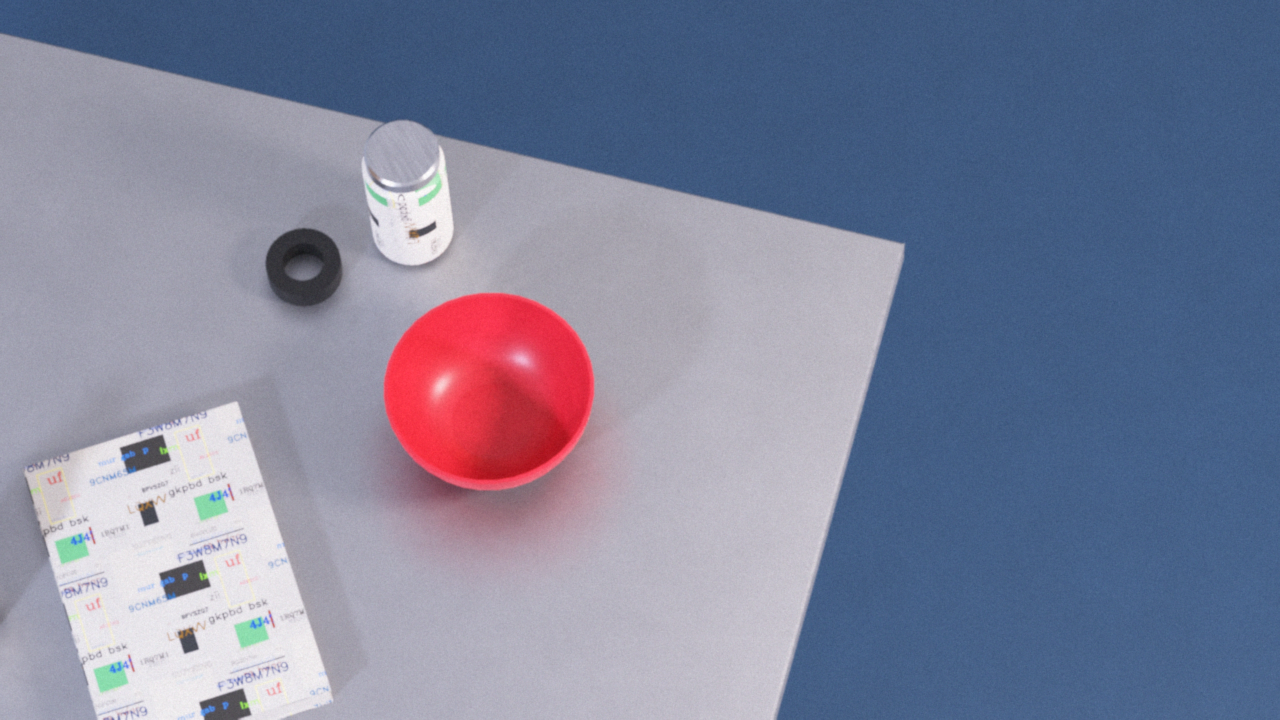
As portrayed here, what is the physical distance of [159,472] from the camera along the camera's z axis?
11.038 feet

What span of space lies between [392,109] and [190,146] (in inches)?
40.34

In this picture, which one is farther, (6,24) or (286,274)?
(6,24)

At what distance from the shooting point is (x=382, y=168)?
334.5 cm

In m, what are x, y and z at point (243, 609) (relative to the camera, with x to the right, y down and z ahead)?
(-0.293, 0.184, 3.316)

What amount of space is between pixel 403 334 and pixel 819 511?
339mm

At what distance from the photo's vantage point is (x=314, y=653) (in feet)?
10.827

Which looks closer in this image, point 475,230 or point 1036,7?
point 475,230

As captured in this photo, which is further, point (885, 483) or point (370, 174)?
point (885, 483)

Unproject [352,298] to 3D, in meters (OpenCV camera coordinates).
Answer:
(-0.221, -0.047, 3.450)

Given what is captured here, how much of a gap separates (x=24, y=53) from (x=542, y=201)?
433 millimetres

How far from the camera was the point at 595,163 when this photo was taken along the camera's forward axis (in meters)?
4.494

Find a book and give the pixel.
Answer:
(177, 576)

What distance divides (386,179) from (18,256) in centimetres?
32.4

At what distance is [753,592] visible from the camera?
3.340 meters

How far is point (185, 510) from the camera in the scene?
3.351 metres

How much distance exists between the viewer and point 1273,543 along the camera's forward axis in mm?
4304

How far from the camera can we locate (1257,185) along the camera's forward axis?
4.468 m
